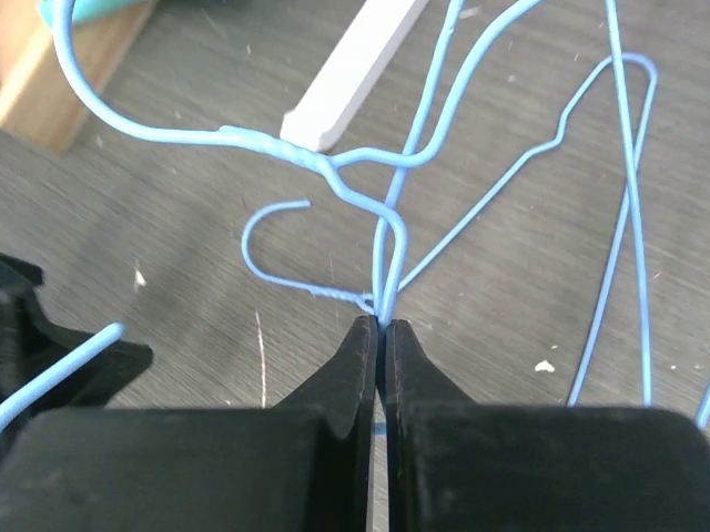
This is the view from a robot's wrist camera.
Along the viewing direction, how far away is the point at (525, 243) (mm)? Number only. 282
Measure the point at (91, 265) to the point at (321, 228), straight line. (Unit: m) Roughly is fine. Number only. 0.18
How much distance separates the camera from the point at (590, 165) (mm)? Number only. 280
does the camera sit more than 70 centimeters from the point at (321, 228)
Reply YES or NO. NO
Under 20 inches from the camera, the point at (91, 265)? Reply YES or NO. YES
